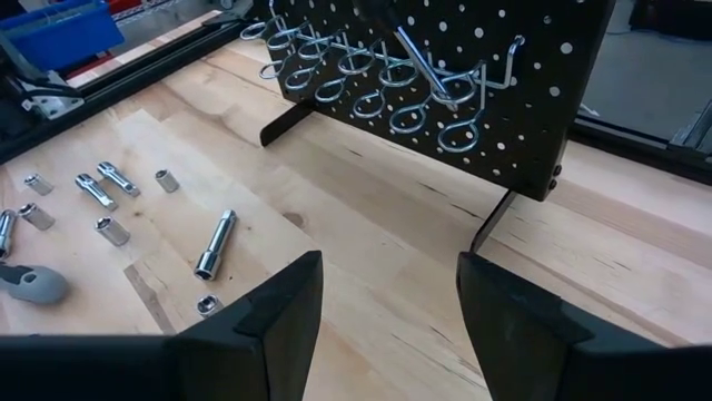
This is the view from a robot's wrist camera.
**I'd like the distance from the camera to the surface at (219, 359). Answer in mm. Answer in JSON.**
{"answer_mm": 42}

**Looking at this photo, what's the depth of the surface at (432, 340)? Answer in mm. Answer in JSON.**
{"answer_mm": 235}

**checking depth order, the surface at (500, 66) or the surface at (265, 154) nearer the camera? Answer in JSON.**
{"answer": "surface at (500, 66)"}

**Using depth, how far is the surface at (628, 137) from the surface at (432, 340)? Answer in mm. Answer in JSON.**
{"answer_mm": 240}

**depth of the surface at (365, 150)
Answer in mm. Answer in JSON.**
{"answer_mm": 373}

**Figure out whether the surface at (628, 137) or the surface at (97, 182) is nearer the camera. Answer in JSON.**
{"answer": "surface at (628, 137)"}

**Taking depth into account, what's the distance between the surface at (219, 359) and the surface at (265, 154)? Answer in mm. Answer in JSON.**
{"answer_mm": 372}

